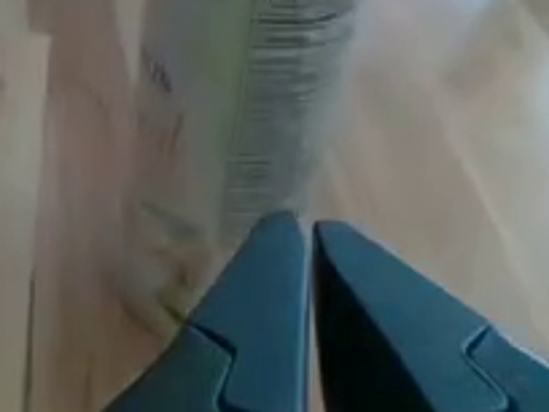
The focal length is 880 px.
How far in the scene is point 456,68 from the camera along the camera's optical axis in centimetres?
44.0

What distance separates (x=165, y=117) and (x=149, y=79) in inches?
0.43

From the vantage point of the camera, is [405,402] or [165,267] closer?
[405,402]

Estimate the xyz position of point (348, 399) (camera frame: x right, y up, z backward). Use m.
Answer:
(0.007, -0.018, -0.085)

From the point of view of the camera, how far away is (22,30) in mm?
398

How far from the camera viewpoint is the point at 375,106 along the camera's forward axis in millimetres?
404

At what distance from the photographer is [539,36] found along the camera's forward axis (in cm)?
48.2

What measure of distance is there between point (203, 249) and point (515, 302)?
13.3 cm

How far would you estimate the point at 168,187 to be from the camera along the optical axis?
0.25 meters

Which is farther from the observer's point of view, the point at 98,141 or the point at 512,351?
the point at 98,141

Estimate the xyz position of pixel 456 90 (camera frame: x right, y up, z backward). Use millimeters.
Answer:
(88, 57, -426)

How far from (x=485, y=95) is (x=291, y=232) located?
0.35 meters

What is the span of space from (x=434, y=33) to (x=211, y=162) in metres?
0.26

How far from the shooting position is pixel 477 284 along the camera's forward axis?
334mm

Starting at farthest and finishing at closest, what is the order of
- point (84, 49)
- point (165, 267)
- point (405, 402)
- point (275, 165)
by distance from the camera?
point (84, 49), point (165, 267), point (275, 165), point (405, 402)

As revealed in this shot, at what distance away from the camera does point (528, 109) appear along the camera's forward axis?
16.74 inches

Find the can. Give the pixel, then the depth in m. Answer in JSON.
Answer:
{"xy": [270, 44], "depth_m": 0.210}

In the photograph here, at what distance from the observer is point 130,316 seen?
0.29 m
